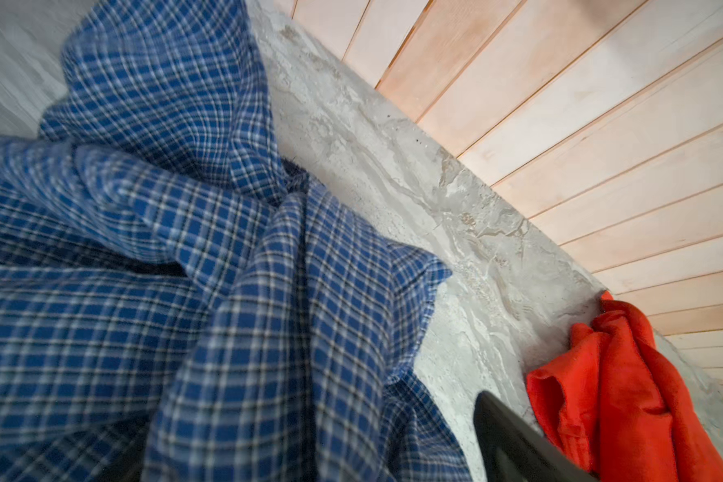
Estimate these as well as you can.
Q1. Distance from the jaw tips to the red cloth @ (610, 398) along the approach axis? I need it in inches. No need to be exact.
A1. 4

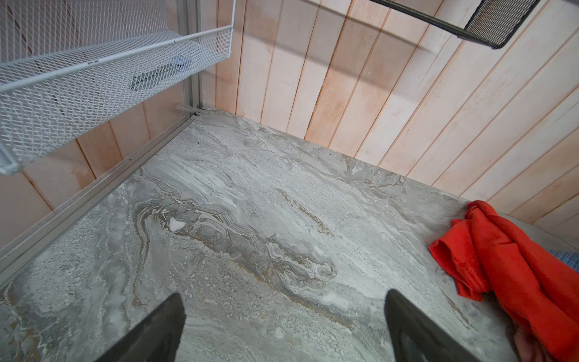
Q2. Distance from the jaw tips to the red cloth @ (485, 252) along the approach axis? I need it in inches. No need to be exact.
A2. 7

